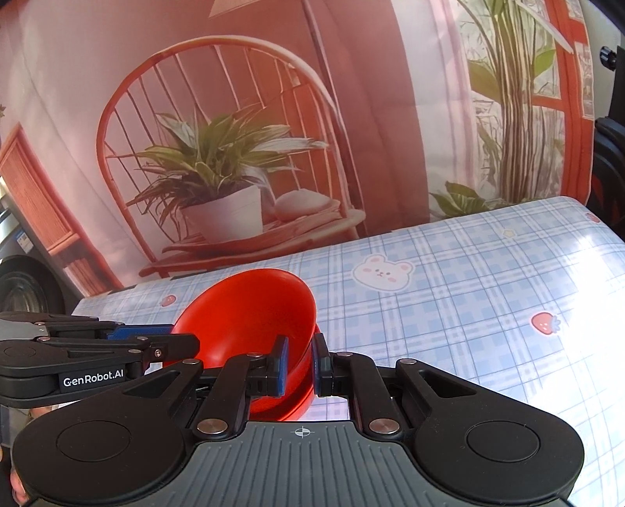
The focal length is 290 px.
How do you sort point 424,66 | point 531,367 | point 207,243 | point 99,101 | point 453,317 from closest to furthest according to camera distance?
point 531,367
point 453,317
point 424,66
point 99,101
point 207,243

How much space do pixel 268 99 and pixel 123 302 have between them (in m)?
0.408

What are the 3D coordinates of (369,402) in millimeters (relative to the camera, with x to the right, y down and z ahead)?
(18, 32, 66)

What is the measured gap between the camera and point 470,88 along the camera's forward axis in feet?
1.020

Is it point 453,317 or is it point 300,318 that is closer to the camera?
point 300,318

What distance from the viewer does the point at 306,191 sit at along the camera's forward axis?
0.458 meters

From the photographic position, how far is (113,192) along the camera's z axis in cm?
45.1

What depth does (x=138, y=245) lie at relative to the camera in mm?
539

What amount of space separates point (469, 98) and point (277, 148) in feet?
1.007

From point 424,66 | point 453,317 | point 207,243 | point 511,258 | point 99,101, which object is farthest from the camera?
point 207,243

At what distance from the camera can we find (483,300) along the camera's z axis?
237mm

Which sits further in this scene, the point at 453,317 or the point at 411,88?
the point at 411,88

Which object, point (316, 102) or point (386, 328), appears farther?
point (316, 102)

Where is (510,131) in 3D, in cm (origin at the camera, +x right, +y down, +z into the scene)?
(34.2, -22.8, 33.8)

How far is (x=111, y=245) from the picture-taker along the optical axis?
1.755 feet

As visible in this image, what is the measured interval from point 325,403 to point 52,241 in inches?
28.12

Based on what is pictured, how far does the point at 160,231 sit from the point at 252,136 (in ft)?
0.854

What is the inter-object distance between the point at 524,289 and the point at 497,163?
0.926 feet

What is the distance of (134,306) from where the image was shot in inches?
16.70

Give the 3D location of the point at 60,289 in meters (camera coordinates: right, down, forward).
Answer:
(-1.159, 0.085, 1.076)

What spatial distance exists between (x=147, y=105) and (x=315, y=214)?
1.084 feet

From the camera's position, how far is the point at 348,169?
0.432 meters

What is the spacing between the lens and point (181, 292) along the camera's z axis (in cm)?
41.1
